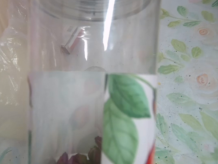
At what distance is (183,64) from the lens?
0.390 meters

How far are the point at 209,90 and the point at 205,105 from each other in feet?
0.127

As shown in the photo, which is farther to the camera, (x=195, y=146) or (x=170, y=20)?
(x=170, y=20)

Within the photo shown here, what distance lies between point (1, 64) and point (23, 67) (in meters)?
0.024

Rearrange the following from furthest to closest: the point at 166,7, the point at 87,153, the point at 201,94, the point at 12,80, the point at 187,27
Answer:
the point at 166,7 → the point at 187,27 → the point at 201,94 → the point at 12,80 → the point at 87,153

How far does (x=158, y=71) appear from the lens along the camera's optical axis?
1.300 feet

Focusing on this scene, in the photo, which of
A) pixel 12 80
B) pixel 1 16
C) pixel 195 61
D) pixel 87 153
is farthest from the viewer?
pixel 195 61

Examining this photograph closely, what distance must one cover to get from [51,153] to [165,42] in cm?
43.7

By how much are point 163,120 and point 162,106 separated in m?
0.030

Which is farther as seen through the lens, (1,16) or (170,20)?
(170,20)

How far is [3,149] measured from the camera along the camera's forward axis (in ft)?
1.177

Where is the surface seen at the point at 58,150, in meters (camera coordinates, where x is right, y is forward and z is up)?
(-0.032, 0.083, -0.039)

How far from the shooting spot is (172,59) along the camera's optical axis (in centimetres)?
40.3

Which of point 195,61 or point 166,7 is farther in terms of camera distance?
point 166,7

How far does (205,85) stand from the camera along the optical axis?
35.5 centimetres

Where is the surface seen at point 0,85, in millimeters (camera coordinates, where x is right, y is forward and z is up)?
(-127, 143, -3)

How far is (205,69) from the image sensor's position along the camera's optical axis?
1.228ft

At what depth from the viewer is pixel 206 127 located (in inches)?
12.40

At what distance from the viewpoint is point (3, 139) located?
0.374 meters

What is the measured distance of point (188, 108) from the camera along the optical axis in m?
0.336

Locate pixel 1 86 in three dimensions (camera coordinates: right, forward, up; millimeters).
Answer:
(-126, 145, -5)

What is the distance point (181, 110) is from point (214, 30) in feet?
0.841

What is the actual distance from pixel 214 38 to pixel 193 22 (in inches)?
3.13
